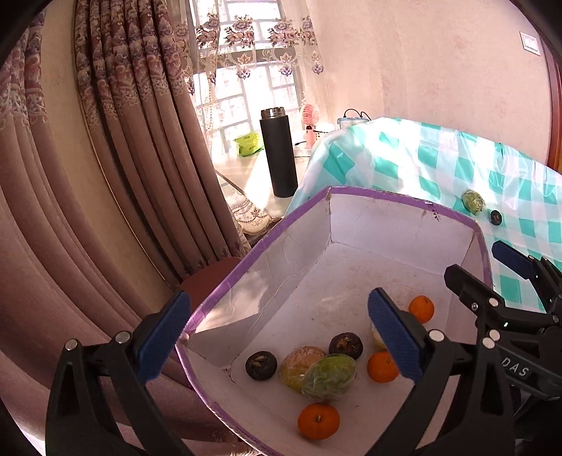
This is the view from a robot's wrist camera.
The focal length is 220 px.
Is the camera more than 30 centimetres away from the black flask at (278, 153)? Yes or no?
yes

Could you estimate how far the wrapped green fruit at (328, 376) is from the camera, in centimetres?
17.3 centimetres

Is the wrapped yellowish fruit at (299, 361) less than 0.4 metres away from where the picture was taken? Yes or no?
yes

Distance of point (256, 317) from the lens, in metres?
0.278 metres

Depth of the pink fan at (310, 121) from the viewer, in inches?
30.7 inches

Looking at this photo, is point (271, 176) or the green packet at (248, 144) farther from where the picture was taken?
the green packet at (248, 144)

